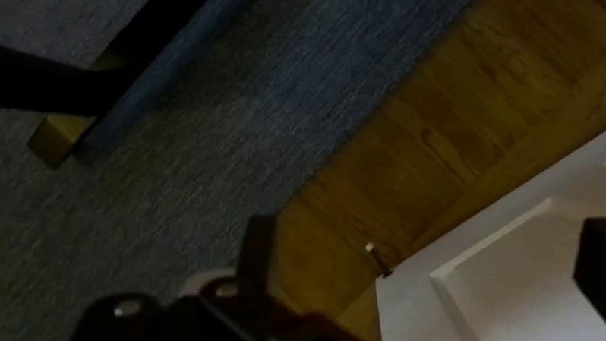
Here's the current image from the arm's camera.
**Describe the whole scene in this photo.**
A dim, tilted indoor view shows a dark grey-blue carpet or rug beside a strip of brown wood. A white panelled surface, probably a door, is at the lower right, with a small pale-tipped doorstop near its corner. Dark gripper parts show at the bottom and right edges, and a dark post-like object stands at the upper left.

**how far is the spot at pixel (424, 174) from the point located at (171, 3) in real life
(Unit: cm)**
around 66 cm

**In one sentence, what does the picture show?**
It shows a dimly lit room corner seen at a slant, with dark carpeting, brown wood and part of a white panelled surface.

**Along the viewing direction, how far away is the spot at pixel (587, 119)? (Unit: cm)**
around 123 cm

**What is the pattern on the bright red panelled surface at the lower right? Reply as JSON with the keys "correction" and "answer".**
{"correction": "The panelled surface at the lower right is white, not bright red.", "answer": "It has no printed pattern, only a moulded panel edge."}

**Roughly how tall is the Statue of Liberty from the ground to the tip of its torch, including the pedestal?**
It is about 93 metres tall, or roughly 305 feet.

